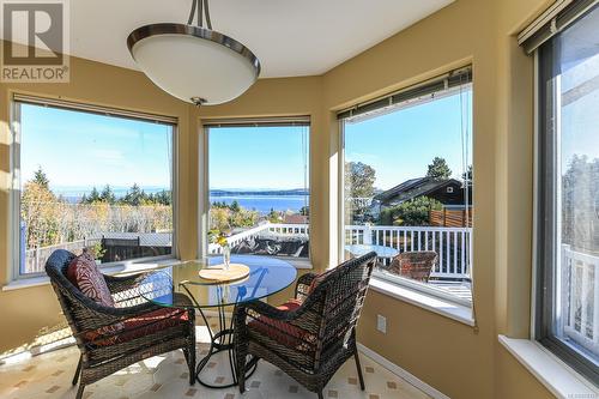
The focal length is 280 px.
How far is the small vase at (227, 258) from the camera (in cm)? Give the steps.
Endpoints: (226, 245), (226, 269)
True span ≈ 19.6 cm
Apparent span = 269 - 245 = 24 px
Depth = focal length * true span / apparent span = 280 * 19.6 / 24 = 228.7 cm
